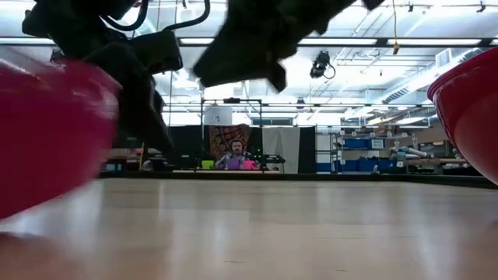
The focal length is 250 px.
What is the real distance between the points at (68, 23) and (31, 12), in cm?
5.3
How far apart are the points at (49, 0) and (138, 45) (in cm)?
9.5
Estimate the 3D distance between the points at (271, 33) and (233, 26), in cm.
3.7
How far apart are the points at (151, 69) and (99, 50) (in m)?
0.108
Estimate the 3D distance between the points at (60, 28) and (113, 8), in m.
0.057
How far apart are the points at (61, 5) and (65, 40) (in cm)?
3.6
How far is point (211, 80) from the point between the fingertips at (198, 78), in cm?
1.4
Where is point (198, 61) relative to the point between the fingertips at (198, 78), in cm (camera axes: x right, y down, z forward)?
0.3, -1.2, -1.4
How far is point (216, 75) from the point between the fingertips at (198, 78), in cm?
2.0
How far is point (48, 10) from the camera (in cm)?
26.2
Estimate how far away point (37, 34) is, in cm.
29.5
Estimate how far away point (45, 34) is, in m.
0.302
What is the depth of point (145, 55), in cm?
27.9
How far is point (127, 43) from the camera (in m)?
0.278
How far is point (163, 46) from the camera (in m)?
0.284
